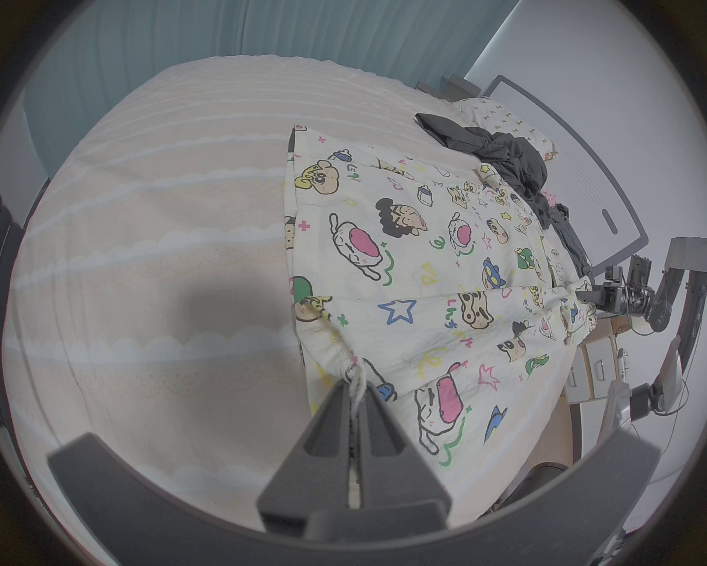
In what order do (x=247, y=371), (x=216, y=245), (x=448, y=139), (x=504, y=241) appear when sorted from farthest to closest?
(x=448, y=139) → (x=504, y=241) → (x=216, y=245) → (x=247, y=371)

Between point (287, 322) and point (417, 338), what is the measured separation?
83mm

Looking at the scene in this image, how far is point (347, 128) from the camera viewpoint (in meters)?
0.246

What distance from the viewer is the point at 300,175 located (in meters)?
0.162

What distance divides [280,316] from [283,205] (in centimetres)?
9.4

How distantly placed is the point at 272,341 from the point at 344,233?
9.2cm

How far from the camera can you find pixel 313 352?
9.7 cm

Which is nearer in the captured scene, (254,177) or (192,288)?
(192,288)

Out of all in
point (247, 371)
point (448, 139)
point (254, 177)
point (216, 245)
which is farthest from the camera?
point (448, 139)

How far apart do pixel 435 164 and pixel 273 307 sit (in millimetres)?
338

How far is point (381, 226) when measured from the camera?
16.3 cm

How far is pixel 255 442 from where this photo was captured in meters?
0.077

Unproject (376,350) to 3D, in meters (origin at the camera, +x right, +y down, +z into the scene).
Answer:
(0.014, 0.039, 0.105)

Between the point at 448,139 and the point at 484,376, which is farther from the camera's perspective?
the point at 448,139

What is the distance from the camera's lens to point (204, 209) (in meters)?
0.125

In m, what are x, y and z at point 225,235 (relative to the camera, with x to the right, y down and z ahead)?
(-0.093, -0.035, 0.122)

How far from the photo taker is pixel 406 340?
0.114 m

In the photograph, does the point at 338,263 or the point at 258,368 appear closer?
the point at 258,368

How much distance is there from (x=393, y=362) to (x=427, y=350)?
0.084ft

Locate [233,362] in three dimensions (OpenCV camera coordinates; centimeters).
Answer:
(-6.7, 4.4, 9.2)

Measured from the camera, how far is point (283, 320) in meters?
0.111

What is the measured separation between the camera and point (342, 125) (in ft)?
0.810

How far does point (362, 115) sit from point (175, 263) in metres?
0.389
